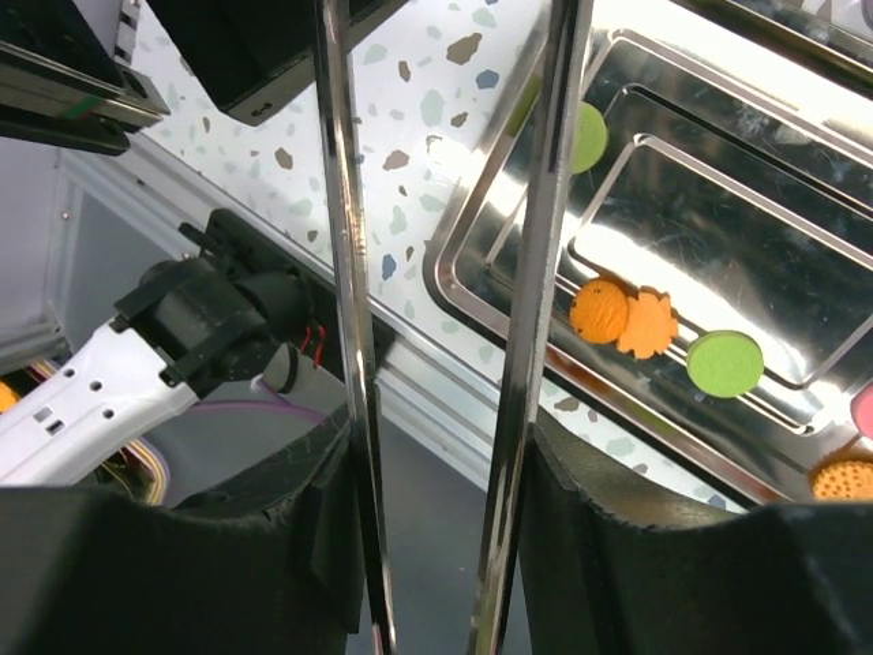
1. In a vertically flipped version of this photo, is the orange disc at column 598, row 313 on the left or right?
Right.
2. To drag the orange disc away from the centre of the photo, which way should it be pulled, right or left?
Right.
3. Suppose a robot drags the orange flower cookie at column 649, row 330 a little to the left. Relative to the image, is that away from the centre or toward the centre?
Toward the centre.
